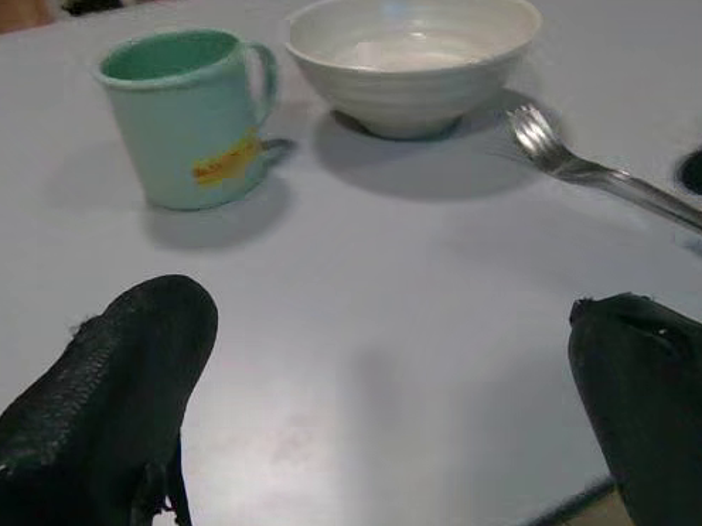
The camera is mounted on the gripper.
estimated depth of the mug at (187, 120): 28.9 centimeters
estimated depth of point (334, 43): 38.3 centimeters
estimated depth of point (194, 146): 29.9 centimeters
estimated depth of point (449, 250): 28.6 centimeters
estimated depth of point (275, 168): 35.5 centimeters
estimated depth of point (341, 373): 23.4 centimeters
